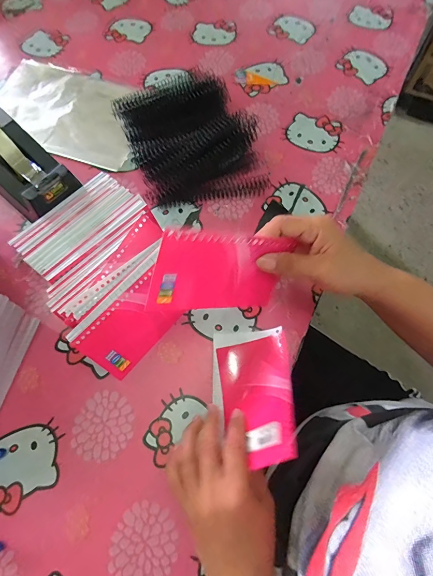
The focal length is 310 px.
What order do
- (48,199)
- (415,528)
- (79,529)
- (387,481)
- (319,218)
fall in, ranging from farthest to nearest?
(48,199), (79,529), (319,218), (387,481), (415,528)

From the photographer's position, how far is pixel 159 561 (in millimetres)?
290

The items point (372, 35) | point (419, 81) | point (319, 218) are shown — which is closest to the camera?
point (319, 218)

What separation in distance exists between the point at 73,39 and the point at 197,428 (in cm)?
69.5

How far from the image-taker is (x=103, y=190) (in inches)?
14.39

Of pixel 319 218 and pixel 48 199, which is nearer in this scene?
pixel 319 218

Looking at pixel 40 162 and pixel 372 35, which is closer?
pixel 40 162

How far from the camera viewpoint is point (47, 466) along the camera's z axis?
0.317 meters

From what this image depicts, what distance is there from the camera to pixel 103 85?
1.696 feet

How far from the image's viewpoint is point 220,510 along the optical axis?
24.1cm

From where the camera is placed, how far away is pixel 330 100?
506 mm

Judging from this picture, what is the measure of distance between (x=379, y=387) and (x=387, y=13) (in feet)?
2.249

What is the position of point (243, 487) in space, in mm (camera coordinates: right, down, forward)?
(22, 158, 249)

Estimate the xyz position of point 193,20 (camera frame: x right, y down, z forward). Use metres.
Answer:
(-0.043, -0.502, 0.589)

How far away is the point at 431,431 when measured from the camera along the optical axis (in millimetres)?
222

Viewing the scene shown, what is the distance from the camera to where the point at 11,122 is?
375 mm

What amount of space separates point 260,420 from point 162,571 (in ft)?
0.541

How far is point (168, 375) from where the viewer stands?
35.1 centimetres

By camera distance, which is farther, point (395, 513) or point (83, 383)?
point (83, 383)

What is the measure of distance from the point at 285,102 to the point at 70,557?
2.110ft

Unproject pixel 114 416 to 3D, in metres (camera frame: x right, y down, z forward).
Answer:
(-0.108, 0.137, 0.335)

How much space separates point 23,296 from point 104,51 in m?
0.469

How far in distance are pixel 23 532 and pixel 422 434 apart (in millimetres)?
362
